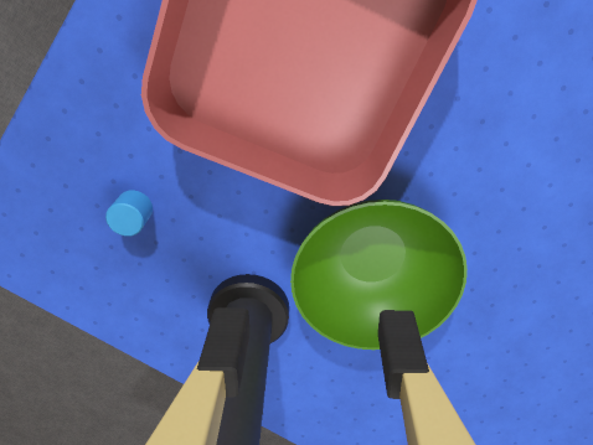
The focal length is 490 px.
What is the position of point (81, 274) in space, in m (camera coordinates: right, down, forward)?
(-0.232, 0.057, 0.542)

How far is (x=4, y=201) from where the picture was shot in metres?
0.505

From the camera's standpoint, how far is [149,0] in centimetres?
41.7

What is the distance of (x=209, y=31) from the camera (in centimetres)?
42.3

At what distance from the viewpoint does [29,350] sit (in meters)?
1.573

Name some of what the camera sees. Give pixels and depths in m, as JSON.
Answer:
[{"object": "cylinder", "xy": [129, 213], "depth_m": 0.470}, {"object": "bowl", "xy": [377, 270], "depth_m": 0.524}, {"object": "bin", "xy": [305, 52], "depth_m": 0.428}]

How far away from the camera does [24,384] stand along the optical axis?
164.2cm

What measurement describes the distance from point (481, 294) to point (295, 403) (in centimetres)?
27.2

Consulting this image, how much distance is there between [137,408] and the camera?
1.679m

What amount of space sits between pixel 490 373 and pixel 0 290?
55.55 inches

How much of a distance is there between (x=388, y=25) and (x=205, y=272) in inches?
12.14

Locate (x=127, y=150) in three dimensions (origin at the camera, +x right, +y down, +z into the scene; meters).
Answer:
(-0.160, -0.068, 0.477)

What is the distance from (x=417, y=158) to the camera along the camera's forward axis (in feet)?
1.542

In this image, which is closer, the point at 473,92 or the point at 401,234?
the point at 473,92

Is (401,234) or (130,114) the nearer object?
(130,114)

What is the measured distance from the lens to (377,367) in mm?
592

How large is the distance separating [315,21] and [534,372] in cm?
48.5
